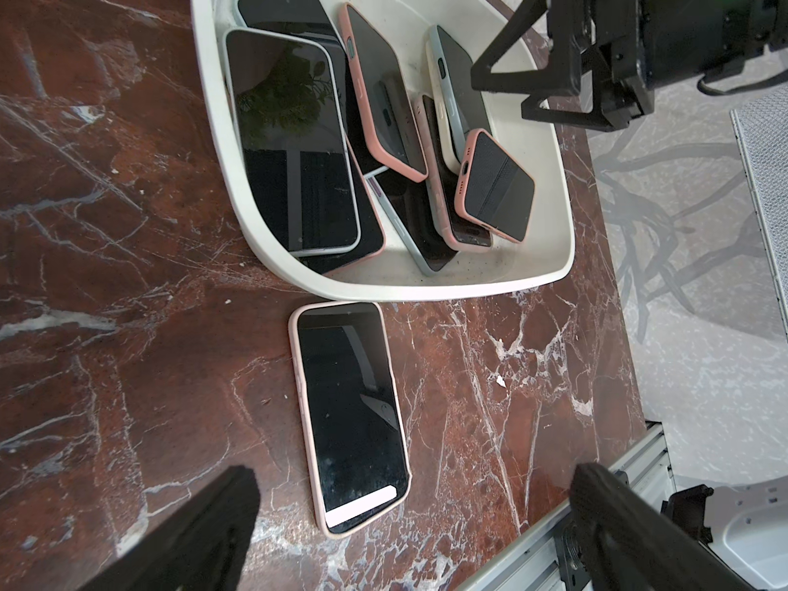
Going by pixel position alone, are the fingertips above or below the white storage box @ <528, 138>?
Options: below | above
below
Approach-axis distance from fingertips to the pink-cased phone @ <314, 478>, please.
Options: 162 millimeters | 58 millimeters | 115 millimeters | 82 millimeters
82 millimeters
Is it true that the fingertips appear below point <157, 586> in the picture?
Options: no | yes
no
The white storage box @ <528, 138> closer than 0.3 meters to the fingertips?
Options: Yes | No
No
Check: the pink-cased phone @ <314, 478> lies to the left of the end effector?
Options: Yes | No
Yes
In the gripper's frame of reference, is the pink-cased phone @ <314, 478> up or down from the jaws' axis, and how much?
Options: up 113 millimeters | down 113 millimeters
down 113 millimeters
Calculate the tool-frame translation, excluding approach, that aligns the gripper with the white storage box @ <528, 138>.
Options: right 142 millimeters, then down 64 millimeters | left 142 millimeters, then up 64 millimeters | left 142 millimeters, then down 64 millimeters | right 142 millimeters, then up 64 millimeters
right 142 millimeters, then up 64 millimeters
